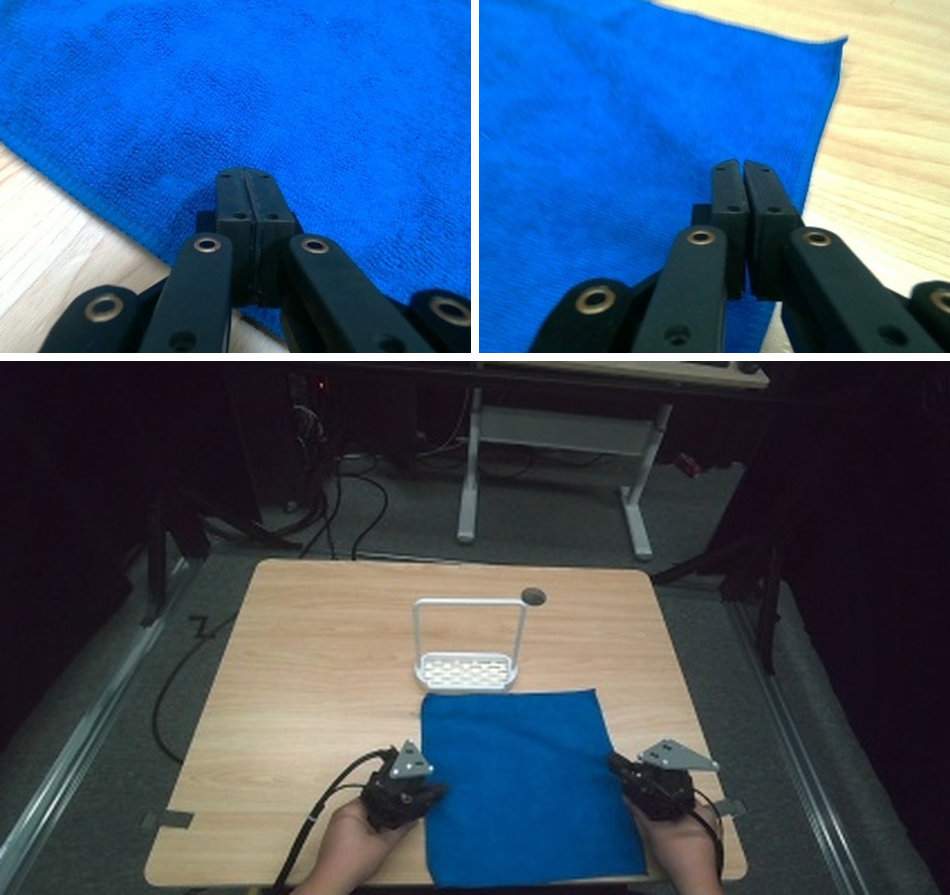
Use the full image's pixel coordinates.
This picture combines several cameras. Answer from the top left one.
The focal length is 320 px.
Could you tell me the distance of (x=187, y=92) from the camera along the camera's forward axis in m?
0.139

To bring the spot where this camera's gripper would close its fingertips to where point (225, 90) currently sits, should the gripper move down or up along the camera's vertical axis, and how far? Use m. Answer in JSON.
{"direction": "up", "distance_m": 0.047}

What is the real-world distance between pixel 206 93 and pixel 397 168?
0.095 meters

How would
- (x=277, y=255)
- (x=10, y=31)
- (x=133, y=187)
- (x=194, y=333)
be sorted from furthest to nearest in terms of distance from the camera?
(x=10, y=31) → (x=133, y=187) → (x=277, y=255) → (x=194, y=333)

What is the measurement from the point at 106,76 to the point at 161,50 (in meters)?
0.032

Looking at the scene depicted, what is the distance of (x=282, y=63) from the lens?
0.169 meters

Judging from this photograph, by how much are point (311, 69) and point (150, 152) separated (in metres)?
0.103

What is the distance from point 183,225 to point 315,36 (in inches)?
5.58

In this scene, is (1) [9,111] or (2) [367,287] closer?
(2) [367,287]

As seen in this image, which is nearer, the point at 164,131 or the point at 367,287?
the point at 367,287

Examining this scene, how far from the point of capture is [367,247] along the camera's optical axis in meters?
0.118

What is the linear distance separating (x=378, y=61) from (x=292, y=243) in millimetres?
159

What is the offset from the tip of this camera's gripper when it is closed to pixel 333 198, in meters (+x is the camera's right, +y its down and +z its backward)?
(0.038, 0.001, -0.016)

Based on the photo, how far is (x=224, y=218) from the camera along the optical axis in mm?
78

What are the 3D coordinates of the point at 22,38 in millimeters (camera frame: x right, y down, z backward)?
(-88, -57, -125)

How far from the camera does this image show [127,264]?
0.363 ft

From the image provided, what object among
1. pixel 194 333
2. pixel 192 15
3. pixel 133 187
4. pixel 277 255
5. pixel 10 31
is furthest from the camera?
pixel 192 15

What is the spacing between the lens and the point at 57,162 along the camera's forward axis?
0.101 meters

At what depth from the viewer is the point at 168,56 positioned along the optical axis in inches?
5.84

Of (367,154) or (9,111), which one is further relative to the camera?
(367,154)

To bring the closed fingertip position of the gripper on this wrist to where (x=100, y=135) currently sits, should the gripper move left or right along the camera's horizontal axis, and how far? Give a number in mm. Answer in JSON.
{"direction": "left", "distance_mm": 49}

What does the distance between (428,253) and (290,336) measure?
79mm

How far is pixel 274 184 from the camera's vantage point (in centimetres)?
9.6

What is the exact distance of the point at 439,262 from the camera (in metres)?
0.122

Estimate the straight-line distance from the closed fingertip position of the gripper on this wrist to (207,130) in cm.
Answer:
3.3

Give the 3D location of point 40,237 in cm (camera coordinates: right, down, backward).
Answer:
(-6.9, 2.2, -10.7)

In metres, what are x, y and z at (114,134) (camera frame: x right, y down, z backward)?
(-0.045, -0.015, -0.114)
